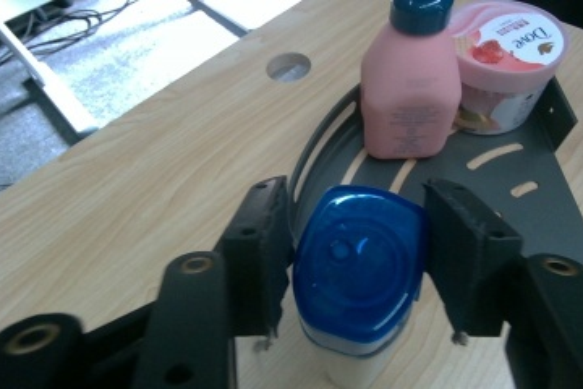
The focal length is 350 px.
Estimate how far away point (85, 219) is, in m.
0.297
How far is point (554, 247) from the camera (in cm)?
25.5
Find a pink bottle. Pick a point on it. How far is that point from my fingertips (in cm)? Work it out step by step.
Where the fingertips would meet: at (354, 218), depth ≈ 11.4 cm
Pink bottle: at (405, 98), depth ≈ 24.1 cm
Ahead = object depth − fingertip depth = 24.1 − 11.4 = 12.7 cm
Right of the fingertips ≈ 4.6 cm
Down from the fingertips ≈ -7.4 cm
Straight-line distance = √(ahead² + right² + down²) = √(12.7² + 4.6² + (-7.4)²) = 15.4 cm
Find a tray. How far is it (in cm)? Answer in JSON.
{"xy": [540, 211], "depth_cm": 27.1}
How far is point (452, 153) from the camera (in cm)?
30.7
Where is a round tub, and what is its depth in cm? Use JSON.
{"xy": [502, 73], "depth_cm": 25.8}
